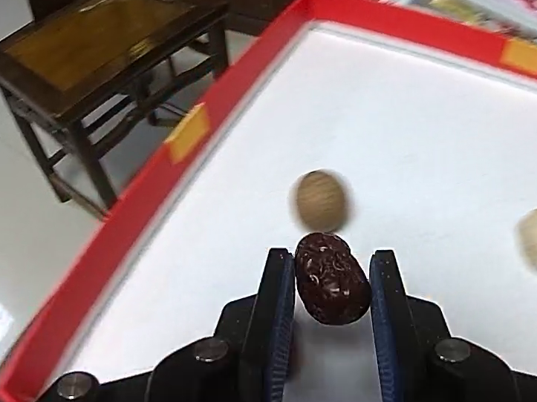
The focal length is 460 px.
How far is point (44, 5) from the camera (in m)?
0.844
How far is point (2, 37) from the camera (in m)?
1.784
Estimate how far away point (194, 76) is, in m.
0.957
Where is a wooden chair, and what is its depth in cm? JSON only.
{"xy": [99, 41], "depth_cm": 79.7}
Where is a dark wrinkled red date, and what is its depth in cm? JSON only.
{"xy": [332, 287], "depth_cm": 11.3}
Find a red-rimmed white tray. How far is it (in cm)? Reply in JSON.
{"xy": [336, 4], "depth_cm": 26.8}
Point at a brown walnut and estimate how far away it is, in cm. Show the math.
Pixel: (324, 200)
Edge pixels: (292, 204), (350, 198)
Apparent span = √((350 − 292)² + (204 − 198)²) = 58 px
True span ≈ 2.2 cm
Depth = focal length × true span / apparent span = 460 × 2.2 / 58 = 17.4 cm
